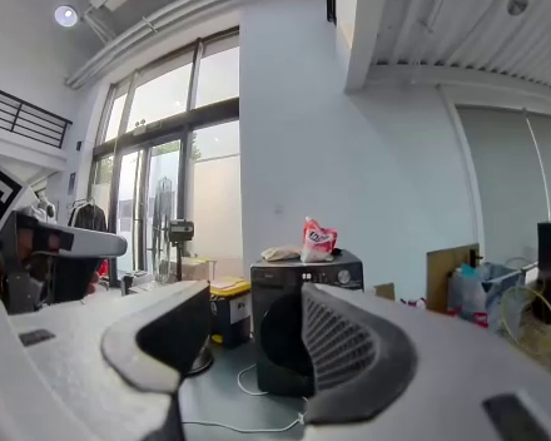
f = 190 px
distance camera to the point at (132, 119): 262.5 centimetres
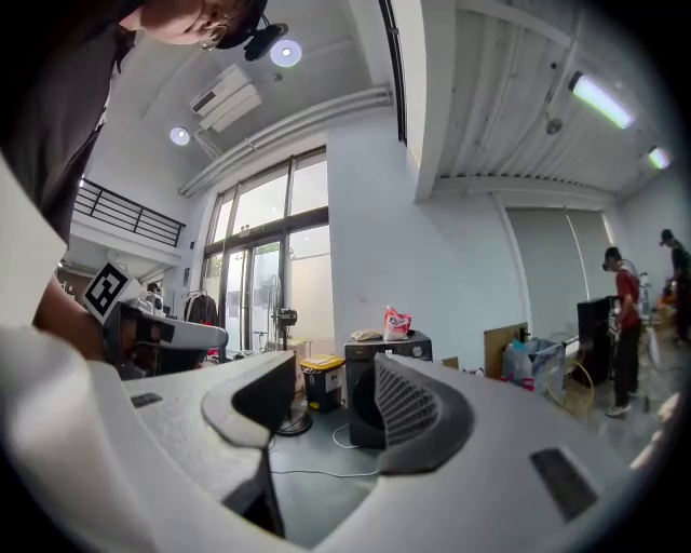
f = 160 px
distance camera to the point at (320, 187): 279.5 centimetres
